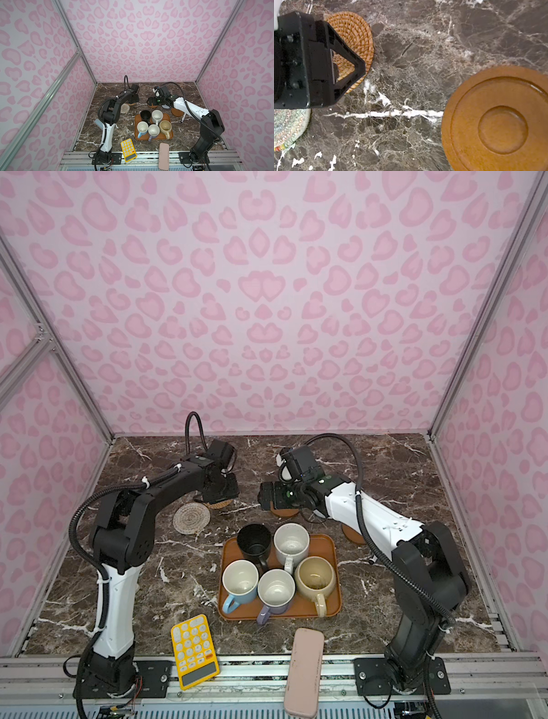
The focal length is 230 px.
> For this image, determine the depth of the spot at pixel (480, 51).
approx. 24.1 cm
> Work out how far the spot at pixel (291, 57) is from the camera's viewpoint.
approx. 17.1 cm
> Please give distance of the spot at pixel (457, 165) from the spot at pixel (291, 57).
approx. 16.3 cm
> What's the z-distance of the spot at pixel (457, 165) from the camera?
approx. 20.7 cm
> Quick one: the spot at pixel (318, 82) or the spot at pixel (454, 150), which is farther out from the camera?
the spot at pixel (454, 150)
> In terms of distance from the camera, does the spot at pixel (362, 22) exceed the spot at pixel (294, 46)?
yes
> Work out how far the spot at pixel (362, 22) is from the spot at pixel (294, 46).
approx. 13.7 cm
